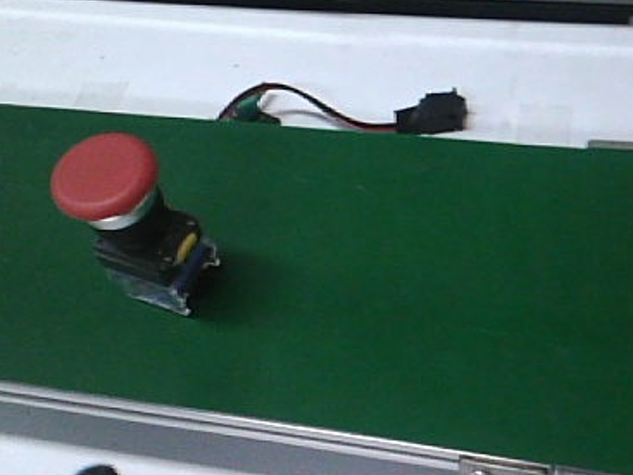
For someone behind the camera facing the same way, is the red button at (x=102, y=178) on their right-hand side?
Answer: no
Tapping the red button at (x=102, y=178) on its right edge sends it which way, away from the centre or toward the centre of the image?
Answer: away from the centre
